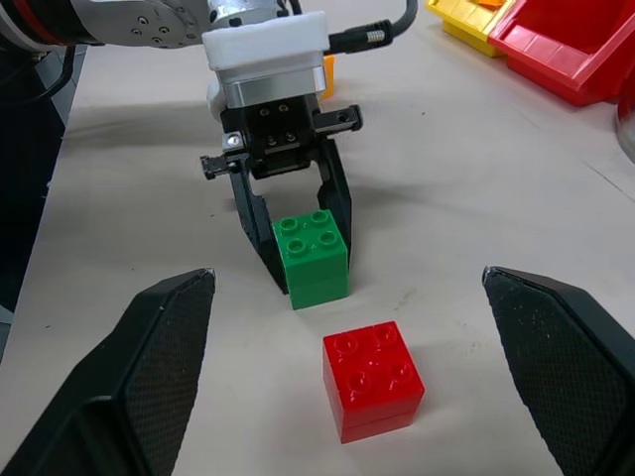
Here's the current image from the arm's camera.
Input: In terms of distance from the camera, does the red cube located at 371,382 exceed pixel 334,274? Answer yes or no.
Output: No
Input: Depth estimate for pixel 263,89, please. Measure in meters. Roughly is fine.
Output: Roughly 0.16 m
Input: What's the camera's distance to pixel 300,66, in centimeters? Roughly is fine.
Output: Roughly 16 cm
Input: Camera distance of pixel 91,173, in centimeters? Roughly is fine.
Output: Roughly 30 cm
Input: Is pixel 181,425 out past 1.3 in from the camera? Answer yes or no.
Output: Yes
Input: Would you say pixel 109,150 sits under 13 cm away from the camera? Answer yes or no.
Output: No
